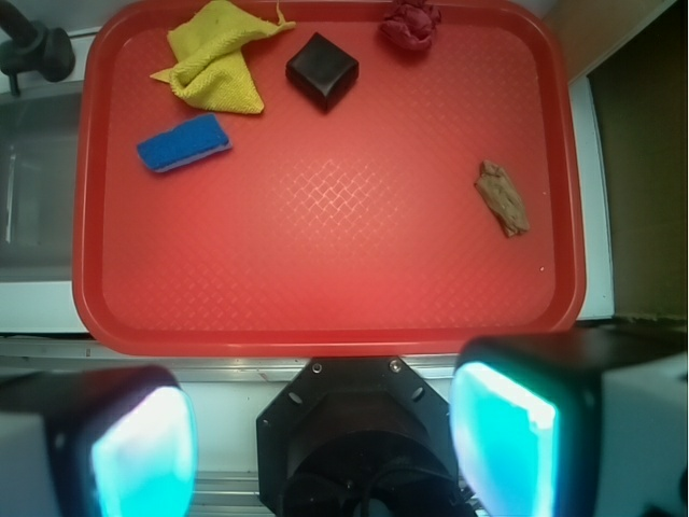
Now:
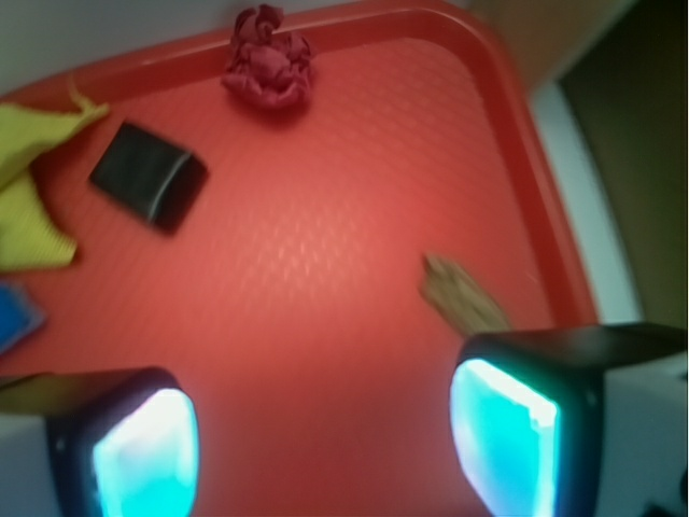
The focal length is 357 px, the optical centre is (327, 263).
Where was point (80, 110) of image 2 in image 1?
[278, 20]
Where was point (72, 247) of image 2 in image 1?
[262, 104]
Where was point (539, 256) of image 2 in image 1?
[554, 184]
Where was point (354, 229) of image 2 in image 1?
[441, 138]
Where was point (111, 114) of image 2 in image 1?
[296, 29]
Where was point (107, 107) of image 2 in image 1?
[294, 24]
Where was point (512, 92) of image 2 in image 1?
[559, 77]
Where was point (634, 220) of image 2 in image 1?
[619, 174]
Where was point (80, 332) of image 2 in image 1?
[254, 159]
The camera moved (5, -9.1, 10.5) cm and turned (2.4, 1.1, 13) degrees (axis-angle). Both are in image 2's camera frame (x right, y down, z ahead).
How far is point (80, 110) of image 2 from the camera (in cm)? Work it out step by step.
In image 1: (278, 20)
Lens distortion: too large to triangulate
Depth ~ 19.3 cm
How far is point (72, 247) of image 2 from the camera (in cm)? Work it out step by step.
In image 1: (262, 104)
Lens distortion: too large to triangulate
Depth ~ 17.6 cm
